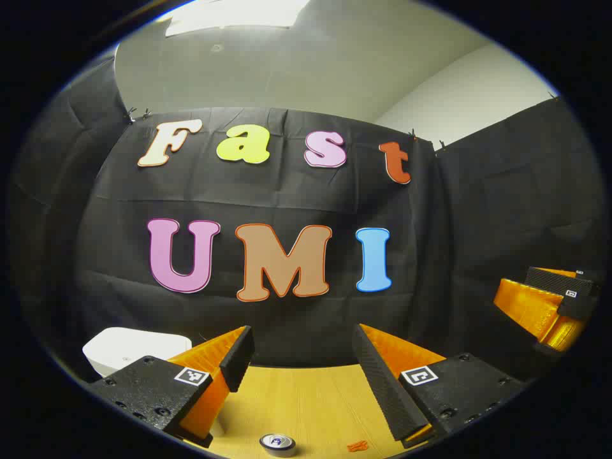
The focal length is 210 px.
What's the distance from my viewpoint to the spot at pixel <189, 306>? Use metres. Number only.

0.585

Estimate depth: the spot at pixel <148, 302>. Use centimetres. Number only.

54.0

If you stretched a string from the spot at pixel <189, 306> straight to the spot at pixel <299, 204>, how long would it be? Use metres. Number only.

0.592

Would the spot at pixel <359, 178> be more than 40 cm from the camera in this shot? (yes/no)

Yes

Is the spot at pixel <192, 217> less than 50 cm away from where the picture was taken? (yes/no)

No

